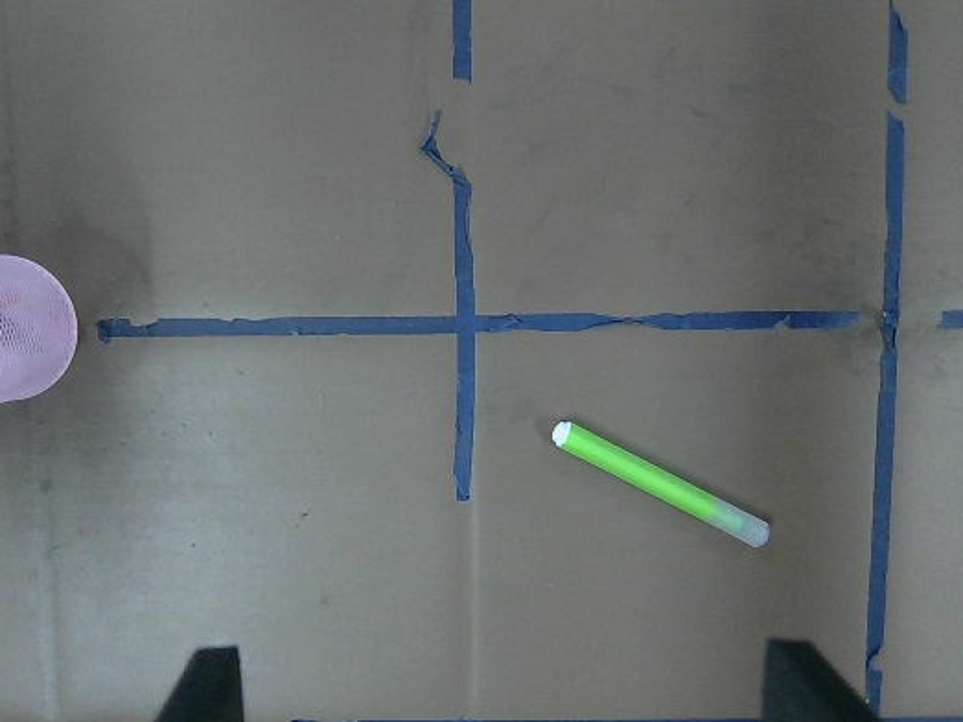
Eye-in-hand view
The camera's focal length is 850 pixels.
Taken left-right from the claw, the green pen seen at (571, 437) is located 6 centimeters to the right.
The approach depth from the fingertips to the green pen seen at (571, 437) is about 31 centimeters.
